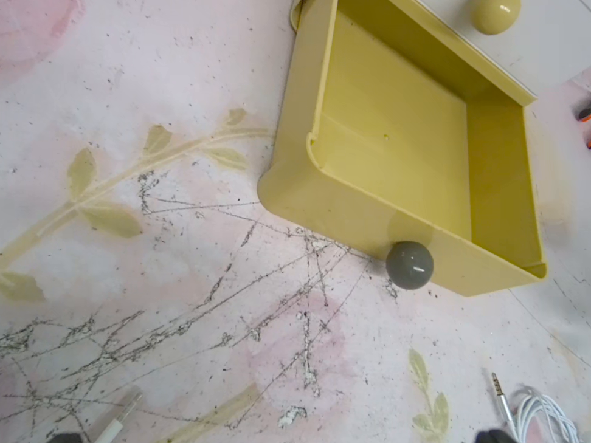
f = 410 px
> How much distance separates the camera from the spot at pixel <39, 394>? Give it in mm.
I'd say 163 millimetres.
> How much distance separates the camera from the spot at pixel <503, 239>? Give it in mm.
I'd say 327 millimetres.
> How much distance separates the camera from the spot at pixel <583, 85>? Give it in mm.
I'd say 645 millimetres.
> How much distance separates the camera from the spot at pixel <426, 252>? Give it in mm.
I'd say 258 millimetres.
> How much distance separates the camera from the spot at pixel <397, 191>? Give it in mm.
I'd say 324 millimetres.
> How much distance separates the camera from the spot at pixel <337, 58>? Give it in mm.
I'd say 330 millimetres.
